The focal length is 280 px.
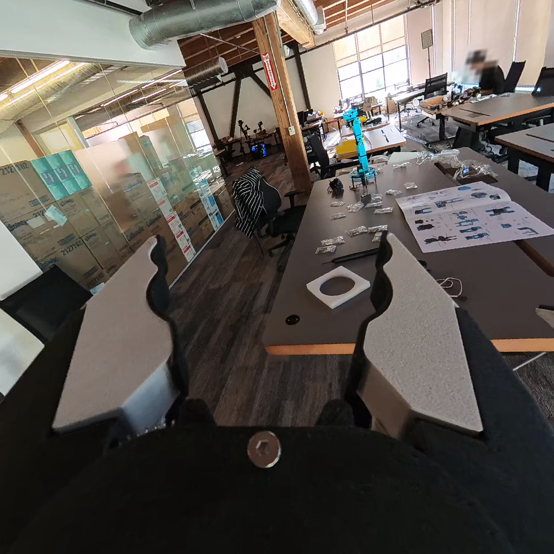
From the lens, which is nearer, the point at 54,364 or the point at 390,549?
the point at 390,549

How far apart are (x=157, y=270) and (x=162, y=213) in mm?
3646

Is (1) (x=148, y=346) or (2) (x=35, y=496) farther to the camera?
(1) (x=148, y=346)

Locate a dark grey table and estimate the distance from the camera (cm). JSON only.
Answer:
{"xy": [479, 300], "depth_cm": 55.8}

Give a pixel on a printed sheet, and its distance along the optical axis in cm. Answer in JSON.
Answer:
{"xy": [472, 218], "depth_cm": 79.9}

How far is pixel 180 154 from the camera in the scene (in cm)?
381.7

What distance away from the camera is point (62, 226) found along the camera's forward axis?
2.244 m

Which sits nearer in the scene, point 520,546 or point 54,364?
point 520,546

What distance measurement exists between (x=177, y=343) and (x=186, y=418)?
22 millimetres

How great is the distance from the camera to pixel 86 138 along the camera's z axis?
8.296 ft

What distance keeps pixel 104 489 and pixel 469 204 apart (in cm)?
104.7

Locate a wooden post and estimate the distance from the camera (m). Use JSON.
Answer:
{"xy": [282, 110], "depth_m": 3.983}

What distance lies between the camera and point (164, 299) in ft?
0.341

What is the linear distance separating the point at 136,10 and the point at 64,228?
279.5 cm

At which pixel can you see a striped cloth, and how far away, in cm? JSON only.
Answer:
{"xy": [250, 200], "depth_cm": 267.1}

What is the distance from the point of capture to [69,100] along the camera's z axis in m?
2.401

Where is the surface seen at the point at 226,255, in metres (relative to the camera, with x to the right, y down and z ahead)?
(-0.682, -0.307, 3.665)

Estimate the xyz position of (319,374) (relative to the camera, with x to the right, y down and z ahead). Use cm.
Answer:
(25.6, 59.0, 178.4)

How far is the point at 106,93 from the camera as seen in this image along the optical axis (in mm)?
2763

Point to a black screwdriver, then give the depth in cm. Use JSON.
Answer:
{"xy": [354, 255], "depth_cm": 79.5}

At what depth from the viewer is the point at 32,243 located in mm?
2027

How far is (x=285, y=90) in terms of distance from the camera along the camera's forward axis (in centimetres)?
384.7

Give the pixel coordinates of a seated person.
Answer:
(490, 78)
